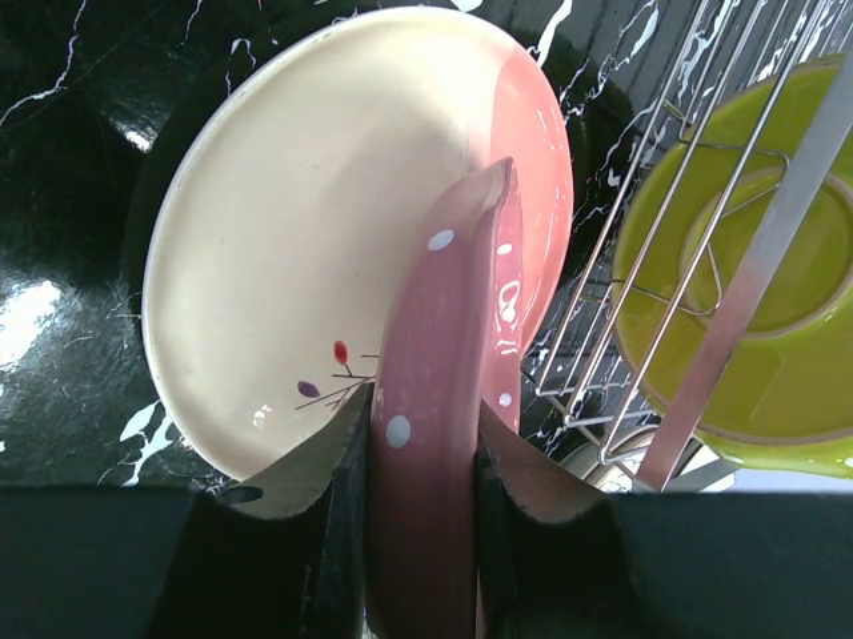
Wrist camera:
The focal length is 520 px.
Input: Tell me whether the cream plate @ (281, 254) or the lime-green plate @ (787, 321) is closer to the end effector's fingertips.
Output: the cream plate
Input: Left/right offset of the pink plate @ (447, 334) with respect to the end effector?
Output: right: 0.006 metres
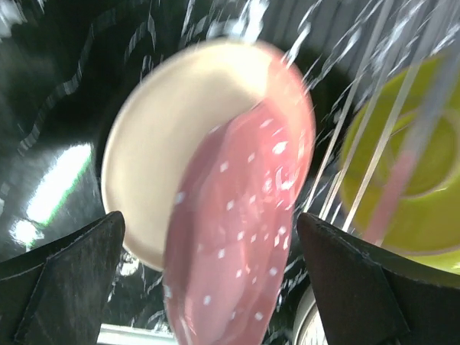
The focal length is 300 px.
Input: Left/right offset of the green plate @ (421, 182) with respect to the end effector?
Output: right: 0.165 metres
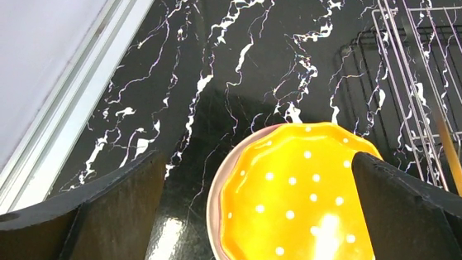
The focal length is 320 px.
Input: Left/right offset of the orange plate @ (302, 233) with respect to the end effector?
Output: right: 0.040 metres
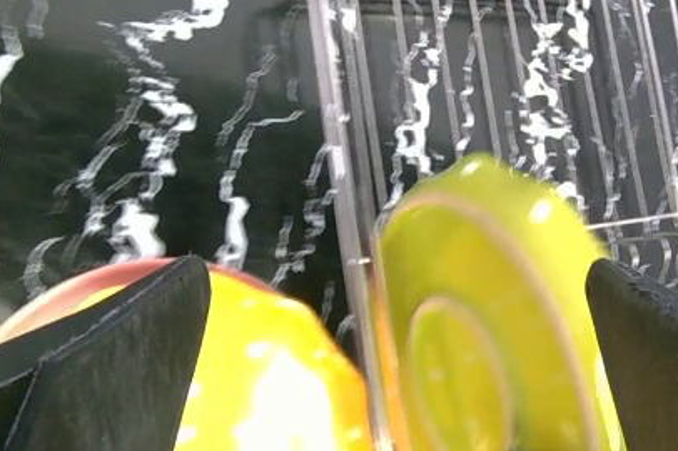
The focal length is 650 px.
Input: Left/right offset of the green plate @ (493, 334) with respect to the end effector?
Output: right: 0.032 metres
